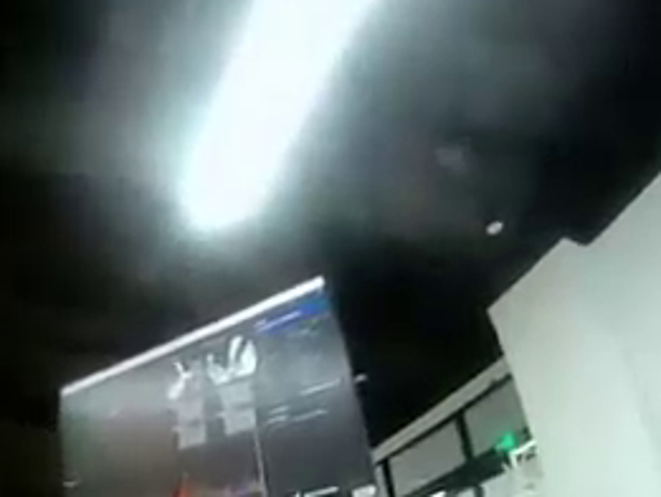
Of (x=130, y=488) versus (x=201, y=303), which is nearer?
(x=130, y=488)

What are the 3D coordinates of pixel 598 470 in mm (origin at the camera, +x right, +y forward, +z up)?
(1452, 2344, -1020)

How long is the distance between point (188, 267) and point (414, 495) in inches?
121.97

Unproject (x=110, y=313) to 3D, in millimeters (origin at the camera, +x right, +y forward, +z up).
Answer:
(-1169, 2672, -337)

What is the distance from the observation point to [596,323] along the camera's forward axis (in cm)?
264.3

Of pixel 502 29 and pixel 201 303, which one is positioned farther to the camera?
pixel 201 303

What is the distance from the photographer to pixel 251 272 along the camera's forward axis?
271.6 centimetres

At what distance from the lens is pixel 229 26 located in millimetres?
1787

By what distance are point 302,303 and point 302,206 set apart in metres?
1.659

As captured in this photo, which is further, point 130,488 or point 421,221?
point 421,221

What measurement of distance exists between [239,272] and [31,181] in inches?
44.31

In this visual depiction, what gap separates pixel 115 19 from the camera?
1.647 metres

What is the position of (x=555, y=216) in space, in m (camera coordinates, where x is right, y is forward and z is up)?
(1.293, 2.860, 0.213)

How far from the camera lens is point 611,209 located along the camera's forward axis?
284.3 cm

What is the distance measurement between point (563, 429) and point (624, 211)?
122.5cm

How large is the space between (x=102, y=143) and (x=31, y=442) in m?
2.640

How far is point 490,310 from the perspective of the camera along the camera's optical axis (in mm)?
3300

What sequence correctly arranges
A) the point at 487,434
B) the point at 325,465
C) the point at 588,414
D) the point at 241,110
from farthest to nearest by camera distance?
the point at 487,434 → the point at 588,414 → the point at 241,110 → the point at 325,465

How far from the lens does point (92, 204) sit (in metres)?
2.187

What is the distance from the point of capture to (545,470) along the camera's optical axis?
8.560ft

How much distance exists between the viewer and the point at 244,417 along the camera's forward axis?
0.790 meters

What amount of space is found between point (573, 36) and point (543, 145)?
0.591 metres

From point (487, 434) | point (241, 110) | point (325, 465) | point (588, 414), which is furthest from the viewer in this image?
point (487, 434)
